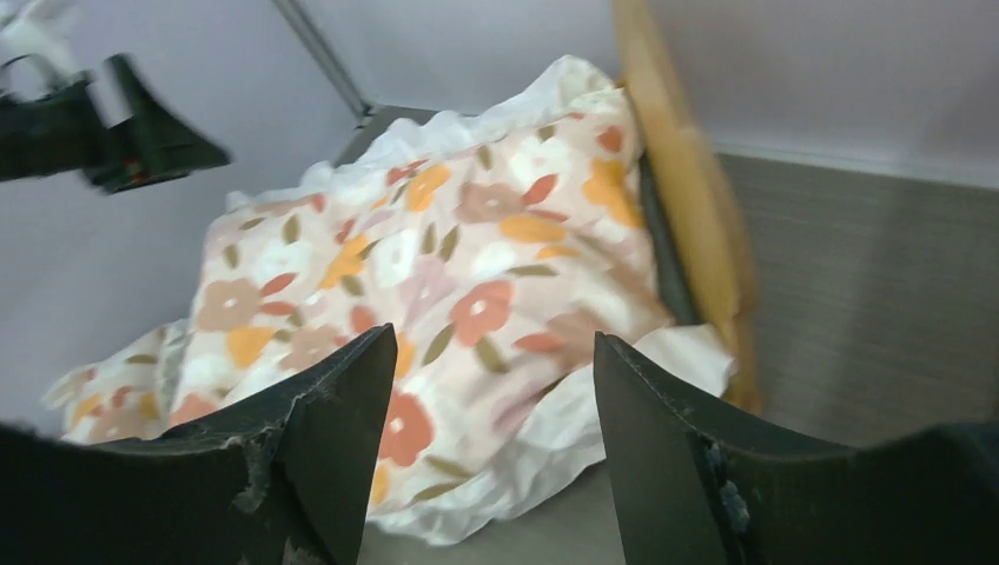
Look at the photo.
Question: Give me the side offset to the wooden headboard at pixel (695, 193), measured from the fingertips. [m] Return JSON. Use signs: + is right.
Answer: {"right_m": 0.115}

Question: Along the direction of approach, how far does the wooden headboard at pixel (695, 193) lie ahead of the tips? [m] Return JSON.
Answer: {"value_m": 0.146}

